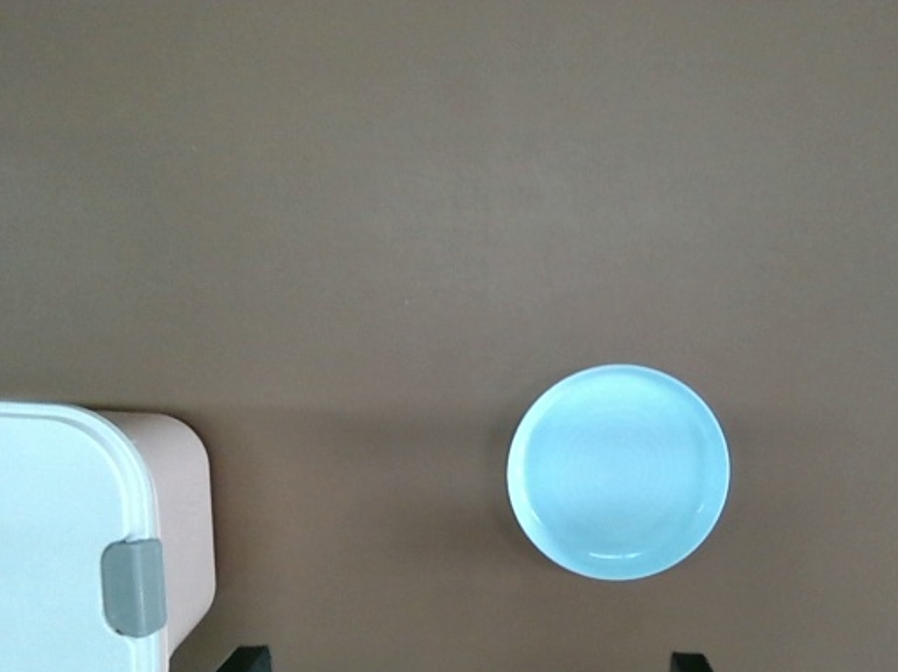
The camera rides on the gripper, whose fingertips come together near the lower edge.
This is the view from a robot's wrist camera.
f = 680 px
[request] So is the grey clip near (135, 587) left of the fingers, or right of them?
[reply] Left, that's it.
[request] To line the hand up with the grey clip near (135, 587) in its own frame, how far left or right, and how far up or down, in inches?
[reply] Shift 9.4 in to the left and 3.2 in down.
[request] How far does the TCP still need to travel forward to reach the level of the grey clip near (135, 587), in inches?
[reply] Looks like 10.6 in.
